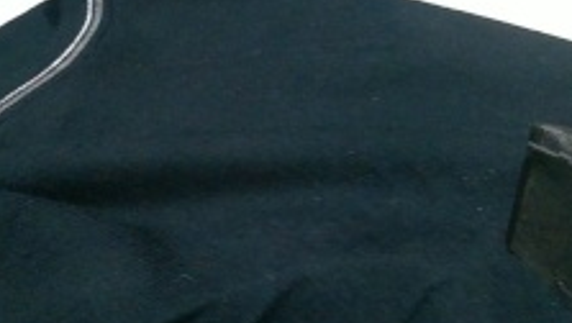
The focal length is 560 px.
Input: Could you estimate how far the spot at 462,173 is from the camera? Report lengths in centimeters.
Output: 22.1cm
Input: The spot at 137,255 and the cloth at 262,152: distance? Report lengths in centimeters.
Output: 6.4cm
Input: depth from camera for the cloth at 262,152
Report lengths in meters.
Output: 0.211m
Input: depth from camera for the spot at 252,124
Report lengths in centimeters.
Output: 22.7cm
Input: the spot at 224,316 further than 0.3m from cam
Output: No
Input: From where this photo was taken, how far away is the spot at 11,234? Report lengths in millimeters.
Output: 163mm
